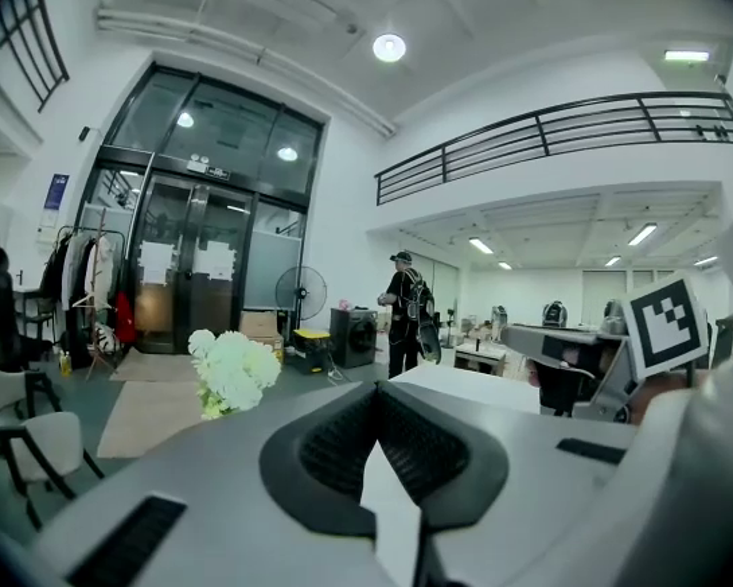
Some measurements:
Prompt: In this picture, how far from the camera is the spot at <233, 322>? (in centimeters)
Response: It's 291.3 cm away.

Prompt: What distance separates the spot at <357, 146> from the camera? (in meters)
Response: 3.868 m or so.

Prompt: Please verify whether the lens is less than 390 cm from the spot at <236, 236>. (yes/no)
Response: yes

